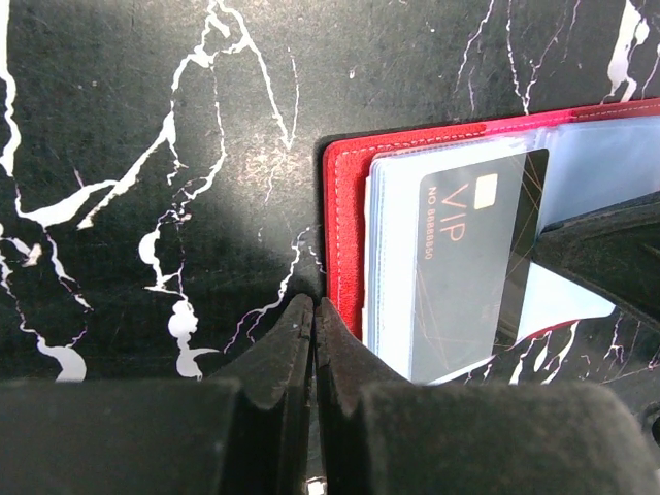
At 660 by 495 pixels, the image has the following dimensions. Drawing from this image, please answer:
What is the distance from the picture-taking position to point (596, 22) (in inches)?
6.12

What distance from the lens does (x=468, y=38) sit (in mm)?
136

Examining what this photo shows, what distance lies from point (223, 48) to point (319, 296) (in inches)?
3.19

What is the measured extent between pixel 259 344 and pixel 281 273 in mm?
44

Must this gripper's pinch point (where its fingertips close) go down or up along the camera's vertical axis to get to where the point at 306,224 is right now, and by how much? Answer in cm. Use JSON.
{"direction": "up", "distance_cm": 2.6}

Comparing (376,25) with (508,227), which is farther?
(508,227)

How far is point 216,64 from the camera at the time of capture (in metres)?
0.109

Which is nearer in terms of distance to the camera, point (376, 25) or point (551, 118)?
point (376, 25)

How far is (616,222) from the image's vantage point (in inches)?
5.93

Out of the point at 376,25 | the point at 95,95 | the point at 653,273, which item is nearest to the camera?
the point at 95,95

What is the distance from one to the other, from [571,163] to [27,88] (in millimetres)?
169

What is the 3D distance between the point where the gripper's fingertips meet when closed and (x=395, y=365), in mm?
40

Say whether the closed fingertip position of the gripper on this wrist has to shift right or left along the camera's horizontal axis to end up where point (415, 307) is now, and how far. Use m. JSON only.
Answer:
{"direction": "right", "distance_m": 0.036}

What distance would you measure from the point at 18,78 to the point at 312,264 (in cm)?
9.0

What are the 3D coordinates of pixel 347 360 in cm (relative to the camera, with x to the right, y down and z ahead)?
(0.3, 2.3, 8.9)

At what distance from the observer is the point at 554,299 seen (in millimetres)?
191

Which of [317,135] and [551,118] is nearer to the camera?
[317,135]

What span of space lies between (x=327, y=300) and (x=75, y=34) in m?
0.092

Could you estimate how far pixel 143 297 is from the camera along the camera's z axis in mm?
125

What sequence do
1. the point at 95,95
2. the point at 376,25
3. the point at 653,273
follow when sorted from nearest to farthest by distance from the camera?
1. the point at 95,95
2. the point at 376,25
3. the point at 653,273

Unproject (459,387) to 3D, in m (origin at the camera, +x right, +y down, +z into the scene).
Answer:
(0.010, 0.011, 0.034)

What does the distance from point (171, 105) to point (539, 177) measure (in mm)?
123

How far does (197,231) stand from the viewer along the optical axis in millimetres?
124

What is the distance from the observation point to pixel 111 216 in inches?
4.41

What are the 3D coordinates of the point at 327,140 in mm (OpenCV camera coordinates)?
(-1, -31, 130)

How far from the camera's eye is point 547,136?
154 millimetres

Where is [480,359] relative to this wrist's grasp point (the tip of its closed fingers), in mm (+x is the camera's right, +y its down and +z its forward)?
(67, 26, 33)
